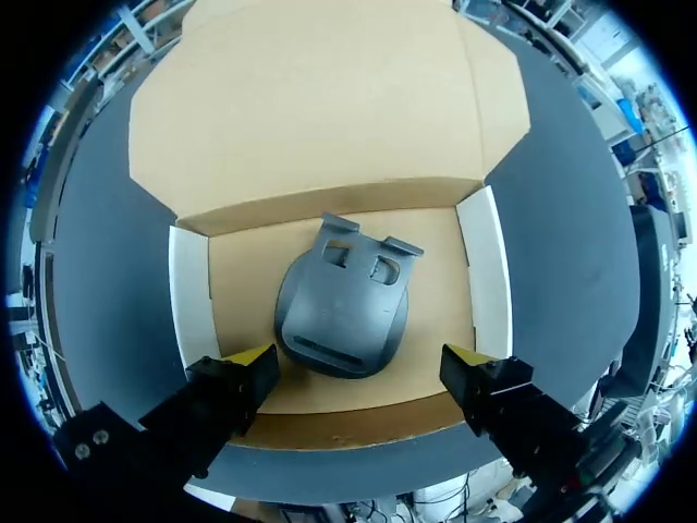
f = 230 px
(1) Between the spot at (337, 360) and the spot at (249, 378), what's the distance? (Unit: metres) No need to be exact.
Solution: 0.06 meters.
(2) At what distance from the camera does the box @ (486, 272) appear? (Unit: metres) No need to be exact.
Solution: 0.14 meters.
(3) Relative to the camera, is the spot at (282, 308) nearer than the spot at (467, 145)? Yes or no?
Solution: No.
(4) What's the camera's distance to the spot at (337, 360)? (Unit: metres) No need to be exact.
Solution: 0.13 meters.
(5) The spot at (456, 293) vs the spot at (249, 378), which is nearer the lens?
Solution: The spot at (249, 378).
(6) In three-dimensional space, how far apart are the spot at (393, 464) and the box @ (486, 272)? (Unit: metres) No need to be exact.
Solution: 0.17 meters.
